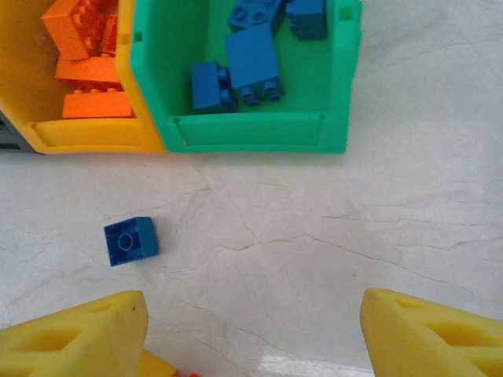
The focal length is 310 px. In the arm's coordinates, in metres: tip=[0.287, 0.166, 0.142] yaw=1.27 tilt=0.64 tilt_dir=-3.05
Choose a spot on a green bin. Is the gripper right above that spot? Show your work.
Green bin: at (251, 133)
Where the gripper would land: (301, 261)
Offset right in the picture ≈ -0.023 m
Offset up in the picture ≈ 0.082 m
Picture right, in the arm's axes = (cos(yaw), sin(yaw)) = (cos(1.27), sin(1.27)) = (0.296, 0.955)
Picture up, in the arm's axes = (-sin(yaw), cos(yaw)) = (-0.955, 0.296)
Move = offset right × picture right + offset up × picture up = -0.023 × (0.296, 0.955) + 0.082 × (-0.955, 0.296) = (-0.085, 0.002) m
Target = tip + move = (0.287, 0.166) + (-0.085, 0.002) = (0.202, 0.168) m
Length of the move = √((-0.085)² + 0.002²) = 0.085 m
Lined up (within 0.02 m)? 0.085 ≥ 0.02, so no
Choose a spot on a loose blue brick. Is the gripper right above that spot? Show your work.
Loose blue brick: at (131, 239)
Where the gripper would land: (301, 261)
Offset right in the picture ≈ -0.124 m
Offset up in the picture ≈ 0.016 m
Picture right, in the arm's axes = (cos(yaw), sin(yaw)) = (cos(1.27), sin(1.27)) = (0.296, 0.955)
Picture up, in the arm's axes = (-sin(yaw), cos(yaw)) = (-0.955, 0.296)
Move = offset right × picture right + offset up × picture up = -0.124 × (0.296, 0.955) + 0.016 × (-0.955, 0.296) = (-0.052, -0.114) m
Target = tip + move = (0.287, 0.166) + (-0.052, -0.114) = (0.235, 0.052) m
Length of the move = √((-0.052)² + (-0.114)²) = 0.125 m
Lined up (within 0.02 m)? 0.125 ≥ 0.02, so no
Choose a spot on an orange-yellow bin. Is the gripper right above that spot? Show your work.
Orange-yellow bin: at (87, 136)
Where the gripper would land: (301, 261)
Offset right in the picture ≈ -0.148 m
Offset up in the picture ≈ 0.092 m
Picture right, in the arm's axes = (cos(yaw), sin(yaw)) = (cos(1.27), sin(1.27)) = (0.296, 0.955)
Picture up, in the arm's axes = (-sin(yaw), cos(yaw)) = (-0.955, 0.296)
Move = offset right × picture right + offset up × picture up = -0.148 × (0.296, 0.955) + 0.092 × (-0.955, 0.296) = (-0.132, -0.114) m
Target = tip + move = (0.287, 0.166) + (-0.132, -0.114) = (0.155, 0.052) m
Length of the move = √((-0.132)² + (-0.114)²) = 0.174 m
Lined up (within 0.02 m)? 0.174 ≥ 0.02, so no
